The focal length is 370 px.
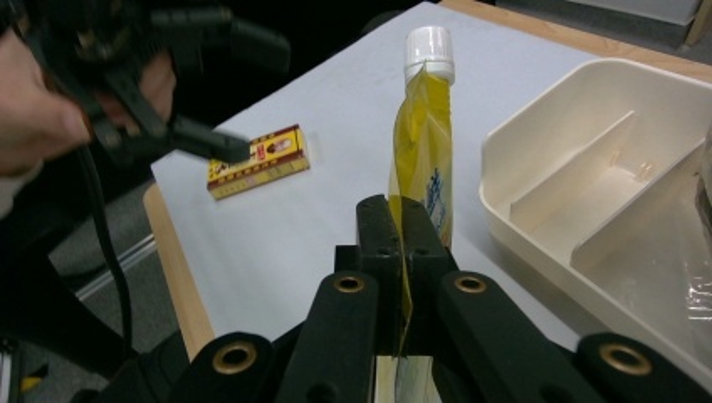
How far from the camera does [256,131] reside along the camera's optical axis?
1.651 ft

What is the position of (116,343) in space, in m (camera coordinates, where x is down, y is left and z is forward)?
(0.216, 0.362, 0.549)

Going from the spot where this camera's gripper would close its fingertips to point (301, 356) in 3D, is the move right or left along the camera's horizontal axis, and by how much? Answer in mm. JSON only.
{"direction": "left", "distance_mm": 16}

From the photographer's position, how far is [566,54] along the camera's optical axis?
423mm

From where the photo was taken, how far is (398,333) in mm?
82

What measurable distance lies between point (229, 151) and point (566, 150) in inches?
11.27

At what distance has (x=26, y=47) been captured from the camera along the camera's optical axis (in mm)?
194

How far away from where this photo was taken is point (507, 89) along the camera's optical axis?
415 millimetres

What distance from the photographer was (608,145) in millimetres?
282

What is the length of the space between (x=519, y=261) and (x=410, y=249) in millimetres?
242

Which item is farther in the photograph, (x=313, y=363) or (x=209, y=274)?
(x=209, y=274)

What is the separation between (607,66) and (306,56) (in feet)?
4.885

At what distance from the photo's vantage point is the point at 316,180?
0.411 metres

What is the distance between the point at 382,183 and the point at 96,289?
1381mm

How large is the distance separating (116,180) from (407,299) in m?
1.756

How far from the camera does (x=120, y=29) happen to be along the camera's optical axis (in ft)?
0.675

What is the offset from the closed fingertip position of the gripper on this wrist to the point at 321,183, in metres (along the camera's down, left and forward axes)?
(-0.026, 0.046, 0.294)

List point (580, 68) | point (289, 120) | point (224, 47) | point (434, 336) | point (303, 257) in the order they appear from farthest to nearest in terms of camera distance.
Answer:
1. point (289, 120)
2. point (303, 257)
3. point (580, 68)
4. point (224, 47)
5. point (434, 336)

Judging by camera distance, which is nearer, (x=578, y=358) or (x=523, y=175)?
(x=578, y=358)

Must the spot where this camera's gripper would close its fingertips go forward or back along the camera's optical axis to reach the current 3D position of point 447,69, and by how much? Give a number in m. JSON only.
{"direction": "forward", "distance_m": 0.043}

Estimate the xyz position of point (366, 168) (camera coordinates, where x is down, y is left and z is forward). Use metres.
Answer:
(-0.035, -0.013, 0.401)

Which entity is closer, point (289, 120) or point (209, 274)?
point (209, 274)

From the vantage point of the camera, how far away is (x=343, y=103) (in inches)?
19.19

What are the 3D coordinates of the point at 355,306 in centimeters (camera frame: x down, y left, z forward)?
(1.8, 0.0, 6.4)

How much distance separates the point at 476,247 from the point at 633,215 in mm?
111

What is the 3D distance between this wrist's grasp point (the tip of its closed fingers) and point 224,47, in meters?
0.196

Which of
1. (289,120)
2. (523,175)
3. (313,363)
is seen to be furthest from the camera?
(289,120)
